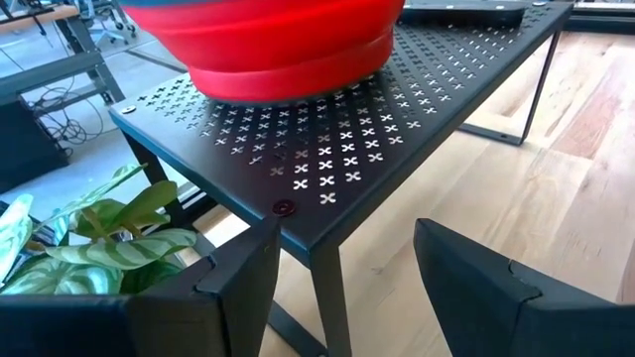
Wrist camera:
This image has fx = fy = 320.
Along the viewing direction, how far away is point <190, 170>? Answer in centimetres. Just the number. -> 17
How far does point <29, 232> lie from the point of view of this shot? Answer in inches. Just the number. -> 6
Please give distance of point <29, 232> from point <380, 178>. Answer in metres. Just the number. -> 0.16
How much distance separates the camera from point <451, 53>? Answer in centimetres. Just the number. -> 23
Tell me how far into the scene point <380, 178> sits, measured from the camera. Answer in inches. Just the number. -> 5
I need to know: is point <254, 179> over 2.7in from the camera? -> Yes.
